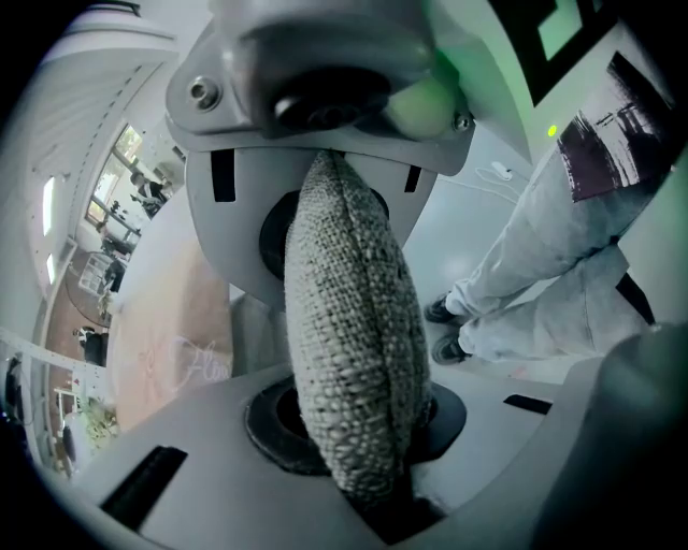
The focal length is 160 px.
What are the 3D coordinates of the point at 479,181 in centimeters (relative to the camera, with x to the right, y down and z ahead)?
(110.8, -79.5, 106.3)

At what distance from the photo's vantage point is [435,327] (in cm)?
89.5

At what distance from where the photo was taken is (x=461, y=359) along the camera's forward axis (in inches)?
28.34

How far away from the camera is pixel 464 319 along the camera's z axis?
85.5cm

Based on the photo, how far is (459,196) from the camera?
1078mm

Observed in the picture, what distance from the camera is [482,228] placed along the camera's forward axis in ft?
3.161

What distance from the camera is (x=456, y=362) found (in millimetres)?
737

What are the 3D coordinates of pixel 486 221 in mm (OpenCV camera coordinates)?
(1003, -384, 967)

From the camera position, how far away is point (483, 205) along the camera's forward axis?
1.001 meters

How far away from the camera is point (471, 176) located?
1.101m

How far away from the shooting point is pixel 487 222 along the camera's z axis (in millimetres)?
962

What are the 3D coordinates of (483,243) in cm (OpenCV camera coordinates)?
(91.9, -21.1, 93.7)
